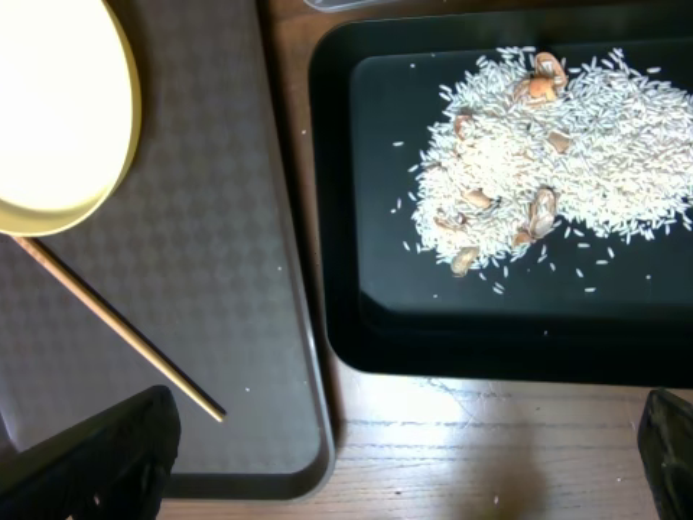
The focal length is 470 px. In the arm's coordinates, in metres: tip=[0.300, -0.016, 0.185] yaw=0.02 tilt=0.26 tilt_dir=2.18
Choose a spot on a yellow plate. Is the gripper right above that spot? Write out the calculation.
Yellow plate: at (42, 88)
Where the gripper would land: (452, 250)
Gap right in the image: about -0.265 m
Gap up in the image: about 0.096 m
Image right, in the arm's axes = (cos(yaw), sin(yaw)) = (cos(0.02), sin(0.02)) = (1.000, 0.020)
Image up, in the arm's axes = (-sin(yaw), cos(yaw)) = (-0.020, 1.000)
Move = gap right * image right + gap up * image up = -0.265 * (1.000, 0.020) + 0.096 * (-0.020, 1.000) = (-0.267, 0.091) m
Target = tip + move = (0.300, -0.016) + (-0.267, 0.091) = (0.033, 0.075) m
Length of the move = sqrt((-0.267)^2 + 0.091^2) = 0.282 m
Lined up (within 0.02 m)? 0.282 >= 0.02, so no
